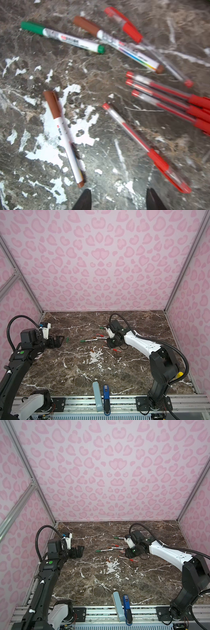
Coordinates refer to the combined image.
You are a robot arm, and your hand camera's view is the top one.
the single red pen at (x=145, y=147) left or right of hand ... right
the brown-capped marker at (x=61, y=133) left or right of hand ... left
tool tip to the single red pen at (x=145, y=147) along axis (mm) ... 74
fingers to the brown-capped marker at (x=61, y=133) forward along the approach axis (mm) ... 100
